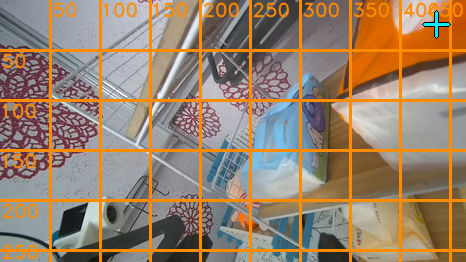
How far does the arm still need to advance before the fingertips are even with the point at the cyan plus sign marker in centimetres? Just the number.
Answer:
3.6
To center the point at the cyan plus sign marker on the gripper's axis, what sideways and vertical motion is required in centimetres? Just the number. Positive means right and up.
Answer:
[7.8, 9.0]
